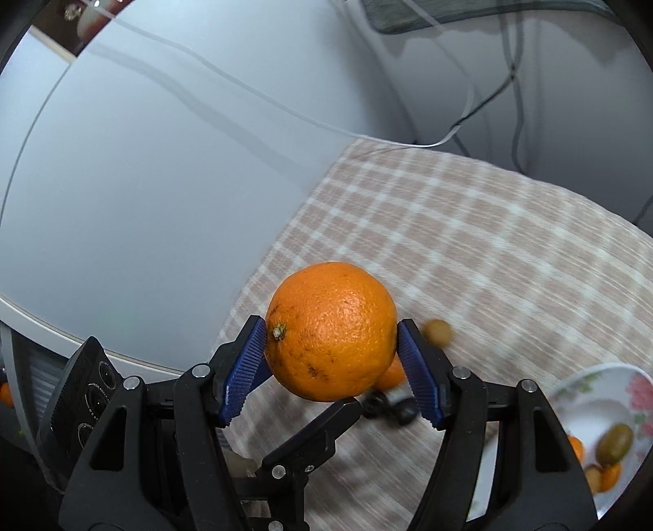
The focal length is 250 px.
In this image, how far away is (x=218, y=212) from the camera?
0.30m

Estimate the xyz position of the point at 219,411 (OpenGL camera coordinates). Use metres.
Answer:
(-0.032, -0.046, -0.060)

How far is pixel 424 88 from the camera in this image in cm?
32.7

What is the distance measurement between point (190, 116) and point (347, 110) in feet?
0.77

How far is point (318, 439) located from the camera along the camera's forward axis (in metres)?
0.09

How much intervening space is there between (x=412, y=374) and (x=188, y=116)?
1.031 ft

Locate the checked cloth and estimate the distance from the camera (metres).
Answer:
(469, 244), 0.200 metres

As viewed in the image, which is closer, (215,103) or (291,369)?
(291,369)

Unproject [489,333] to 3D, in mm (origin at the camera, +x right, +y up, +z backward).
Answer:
(126, -58, -160)

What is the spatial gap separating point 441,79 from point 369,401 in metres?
0.43

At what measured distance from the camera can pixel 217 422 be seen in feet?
0.19

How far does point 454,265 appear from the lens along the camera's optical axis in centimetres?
20.2

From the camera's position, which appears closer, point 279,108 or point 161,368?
point 279,108

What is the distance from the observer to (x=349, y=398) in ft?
0.34

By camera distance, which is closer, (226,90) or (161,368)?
(226,90)

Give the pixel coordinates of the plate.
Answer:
[596, 392]

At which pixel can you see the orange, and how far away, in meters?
(330, 331), 0.099 meters

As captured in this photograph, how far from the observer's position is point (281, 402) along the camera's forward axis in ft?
0.78

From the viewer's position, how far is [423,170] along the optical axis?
0.861ft

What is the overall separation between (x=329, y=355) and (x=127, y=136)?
295 millimetres
